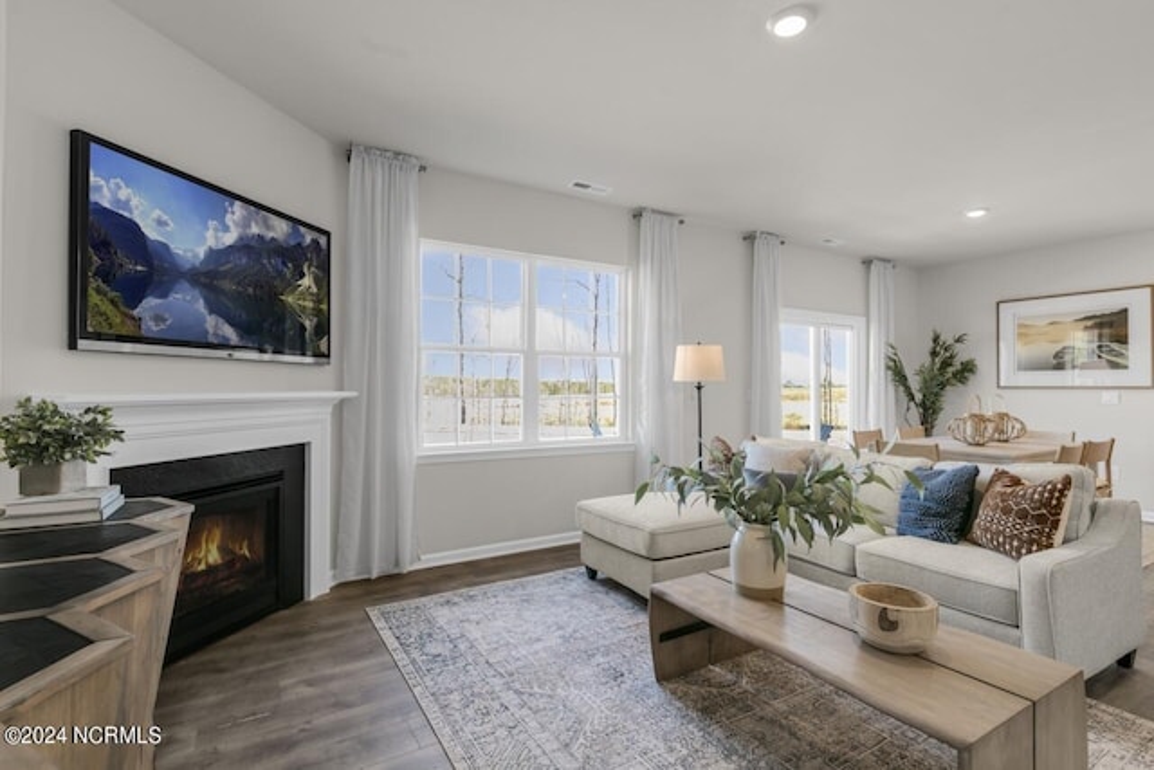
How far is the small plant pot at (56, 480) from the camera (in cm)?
167.0
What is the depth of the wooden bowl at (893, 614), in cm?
160.4
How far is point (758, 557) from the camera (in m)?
2.076
